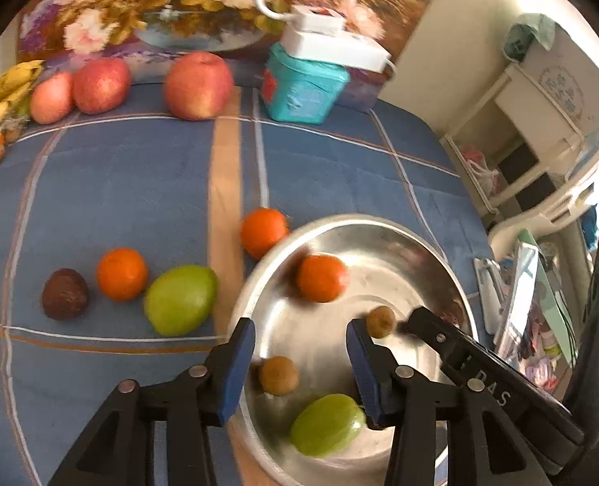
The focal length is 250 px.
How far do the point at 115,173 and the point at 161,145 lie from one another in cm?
5.2

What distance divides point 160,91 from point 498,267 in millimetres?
532

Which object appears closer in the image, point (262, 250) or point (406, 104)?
point (262, 250)

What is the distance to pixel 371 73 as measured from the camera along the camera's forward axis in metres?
0.297

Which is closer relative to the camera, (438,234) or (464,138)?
(438,234)

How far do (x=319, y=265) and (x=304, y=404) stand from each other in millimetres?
101

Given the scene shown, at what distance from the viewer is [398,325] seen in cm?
20.6

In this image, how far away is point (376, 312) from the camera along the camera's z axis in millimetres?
183

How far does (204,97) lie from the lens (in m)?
0.200

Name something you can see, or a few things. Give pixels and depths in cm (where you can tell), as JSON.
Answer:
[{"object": "dark date", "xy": [65, 294]}, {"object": "white power strip", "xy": [334, 42]}, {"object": "teal box", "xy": [302, 84], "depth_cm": 22.5}, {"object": "steel bowl", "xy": [443, 267], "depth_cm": 21.4}, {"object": "green fruit", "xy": [181, 299], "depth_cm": 12.8}]

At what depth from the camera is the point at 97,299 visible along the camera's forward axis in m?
0.129

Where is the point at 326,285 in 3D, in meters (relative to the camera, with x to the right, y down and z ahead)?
(0.018, 0.029, 0.167)

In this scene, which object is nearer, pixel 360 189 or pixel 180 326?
pixel 180 326

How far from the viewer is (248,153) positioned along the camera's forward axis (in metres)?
0.223

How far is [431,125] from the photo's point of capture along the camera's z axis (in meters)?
0.475

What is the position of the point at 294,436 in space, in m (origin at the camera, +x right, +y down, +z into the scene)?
(-0.003, 0.119, 0.119)

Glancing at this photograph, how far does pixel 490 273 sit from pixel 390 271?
20.2 centimetres

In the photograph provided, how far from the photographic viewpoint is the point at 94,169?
0.531 ft
